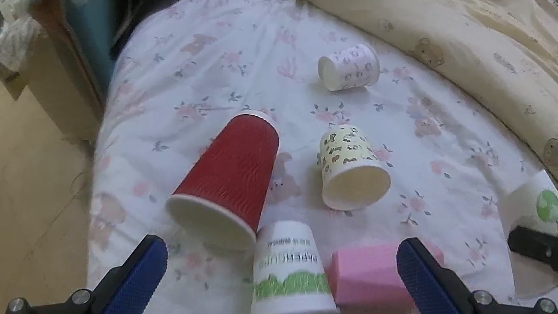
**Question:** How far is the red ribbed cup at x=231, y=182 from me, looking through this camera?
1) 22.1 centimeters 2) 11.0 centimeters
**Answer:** 1)

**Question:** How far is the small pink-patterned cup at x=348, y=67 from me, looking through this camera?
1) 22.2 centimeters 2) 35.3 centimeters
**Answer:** 2)

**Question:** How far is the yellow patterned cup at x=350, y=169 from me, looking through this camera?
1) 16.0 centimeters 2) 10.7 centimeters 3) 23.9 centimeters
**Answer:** 3)

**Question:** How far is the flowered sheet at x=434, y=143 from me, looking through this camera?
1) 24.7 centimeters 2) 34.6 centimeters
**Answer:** 2)

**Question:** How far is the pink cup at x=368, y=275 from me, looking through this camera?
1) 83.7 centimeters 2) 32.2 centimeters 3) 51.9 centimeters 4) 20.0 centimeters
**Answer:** 4)

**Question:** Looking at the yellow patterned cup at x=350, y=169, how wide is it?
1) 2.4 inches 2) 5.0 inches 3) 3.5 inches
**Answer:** 1)

